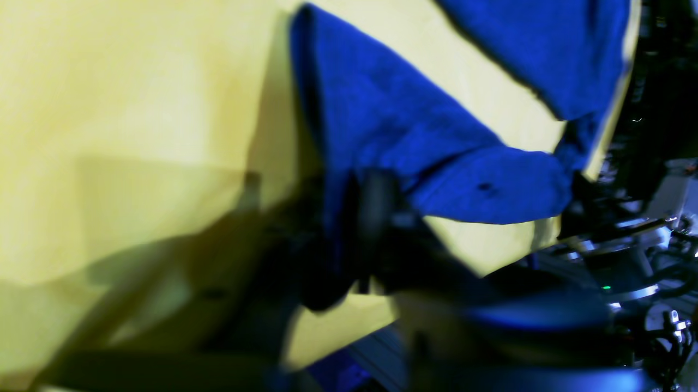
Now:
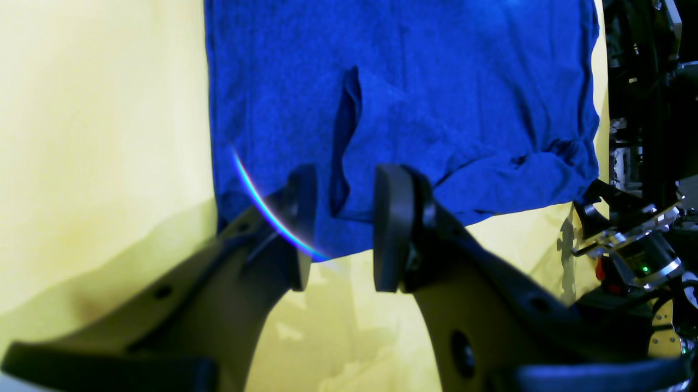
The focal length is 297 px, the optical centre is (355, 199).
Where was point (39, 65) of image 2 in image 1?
out of view
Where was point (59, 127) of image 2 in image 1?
out of view
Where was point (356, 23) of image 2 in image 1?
out of view
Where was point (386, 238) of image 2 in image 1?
on the gripper
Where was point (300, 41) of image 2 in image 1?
out of view
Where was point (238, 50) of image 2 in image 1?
out of view
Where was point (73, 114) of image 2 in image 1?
out of view
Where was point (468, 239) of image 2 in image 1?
on the gripper
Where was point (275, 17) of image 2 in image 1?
out of view
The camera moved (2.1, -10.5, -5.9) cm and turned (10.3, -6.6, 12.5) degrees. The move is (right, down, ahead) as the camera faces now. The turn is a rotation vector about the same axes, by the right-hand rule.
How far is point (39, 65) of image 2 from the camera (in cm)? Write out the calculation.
Same point in image 1: out of view, so can't triangulate
Estimated depth ≈ 9.5 cm
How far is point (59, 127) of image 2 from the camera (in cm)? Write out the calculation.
Same point in image 1: out of view, so can't triangulate
Estimated depth ≈ 9.8 cm
